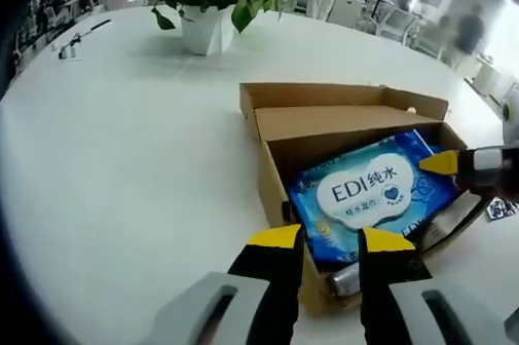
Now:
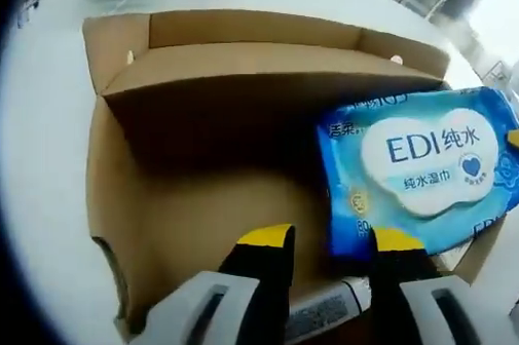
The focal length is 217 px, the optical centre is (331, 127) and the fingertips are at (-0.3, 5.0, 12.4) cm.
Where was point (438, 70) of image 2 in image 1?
[439, 113]
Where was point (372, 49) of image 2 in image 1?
[393, 104]
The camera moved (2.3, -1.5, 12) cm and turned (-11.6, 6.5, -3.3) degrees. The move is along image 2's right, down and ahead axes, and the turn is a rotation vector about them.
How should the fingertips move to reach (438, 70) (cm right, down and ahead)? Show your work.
Same point in image 1: (439, 113)
Lens distortion: too large to triangulate
Depth by eye ≈ 23.0 cm
Right of the camera ≈ 12.7 cm
Down from the camera ≈ -6.9 cm
Offset = (right, down, depth) - fingertips = (12.7, -6.9, 23.0) - (-0.3, 5.0, 12.4) = (13.0, -11.9, 10.6) cm
Between the fingers? no
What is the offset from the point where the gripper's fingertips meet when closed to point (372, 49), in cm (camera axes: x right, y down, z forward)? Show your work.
Same point in image 1: (393, 104)
Lens distortion: too large to triangulate
Depth by eye ≈ 30.1 cm
Right of the camera ≈ 6.0 cm
Down from the camera ≈ -11.5 cm
Offset = (right, down, depth) - fingertips = (6.0, -11.5, 30.1) - (-0.3, 5.0, 12.4) = (6.3, -16.5, 17.7) cm
Between the fingers? no
